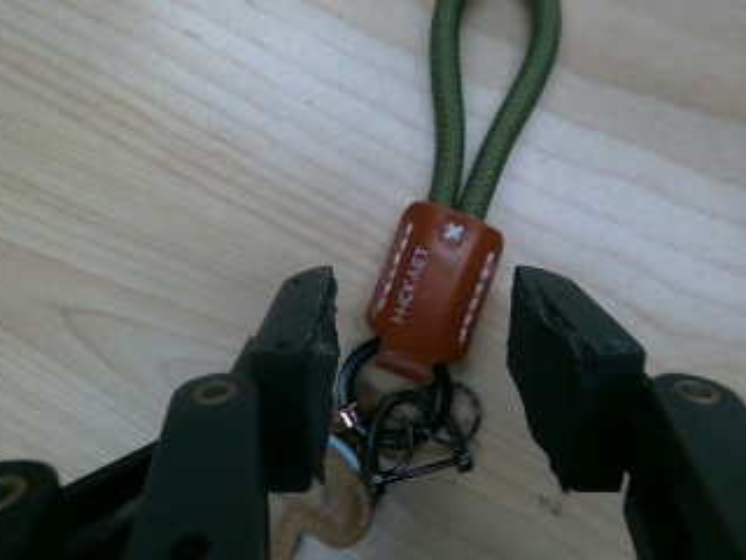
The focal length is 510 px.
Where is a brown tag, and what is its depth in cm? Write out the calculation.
Pixel: (441, 264)
Opposite edges: (401, 375), (459, 212)
Size in pixels = √((459 − 401)² + (375 − 212)²) = 173 px
Physical size ≈ 3.9 cm
Depth = focal length × physical size / size in pixels = 510 × 3.9 / 173 = 11.5 cm
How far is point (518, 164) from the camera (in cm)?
12.4
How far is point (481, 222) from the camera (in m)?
0.114
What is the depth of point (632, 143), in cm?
12.2
